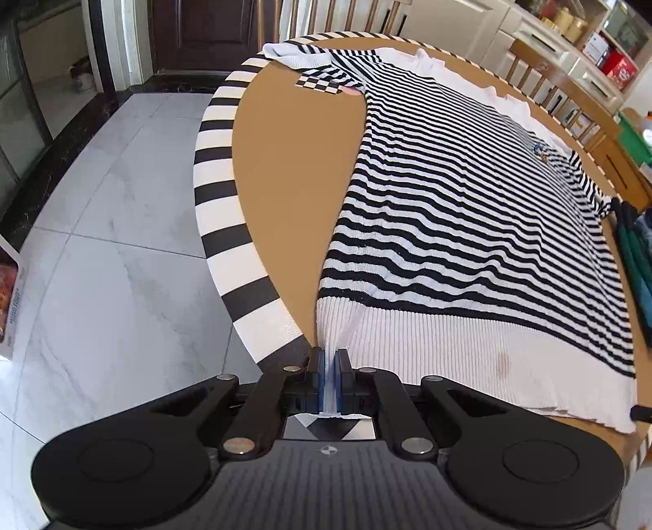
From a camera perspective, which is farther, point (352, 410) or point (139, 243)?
point (139, 243)

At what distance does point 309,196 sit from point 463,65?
1.990ft

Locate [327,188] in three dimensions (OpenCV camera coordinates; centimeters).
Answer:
(-0.2, -7.5, 23.6)

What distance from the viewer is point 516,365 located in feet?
0.649

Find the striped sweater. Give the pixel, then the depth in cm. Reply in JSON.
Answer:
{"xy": [469, 228], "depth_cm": 25.0}

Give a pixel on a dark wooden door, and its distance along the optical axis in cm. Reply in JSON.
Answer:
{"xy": [204, 33], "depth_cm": 121.7}

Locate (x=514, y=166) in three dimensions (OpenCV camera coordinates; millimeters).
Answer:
(244, -152, 329)

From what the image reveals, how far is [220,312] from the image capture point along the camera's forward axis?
90.9 cm

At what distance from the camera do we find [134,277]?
0.897 meters

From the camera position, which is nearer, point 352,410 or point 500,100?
point 352,410

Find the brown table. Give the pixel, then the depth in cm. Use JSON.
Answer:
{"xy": [294, 171], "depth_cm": 23.6}

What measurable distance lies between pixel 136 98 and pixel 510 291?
2101 millimetres

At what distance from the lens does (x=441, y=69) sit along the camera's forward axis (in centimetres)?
44.1

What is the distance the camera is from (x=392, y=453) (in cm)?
5.7

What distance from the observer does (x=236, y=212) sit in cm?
20.7

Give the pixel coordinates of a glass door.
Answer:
(20, 114)

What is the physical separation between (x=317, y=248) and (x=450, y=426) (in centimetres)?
15.7

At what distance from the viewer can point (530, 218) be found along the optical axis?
282mm

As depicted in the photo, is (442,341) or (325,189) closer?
(442,341)

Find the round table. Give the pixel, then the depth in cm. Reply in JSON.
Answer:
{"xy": [294, 196], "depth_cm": 22.5}

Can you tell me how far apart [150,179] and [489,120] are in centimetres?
126.4

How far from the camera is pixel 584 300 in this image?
0.249 m
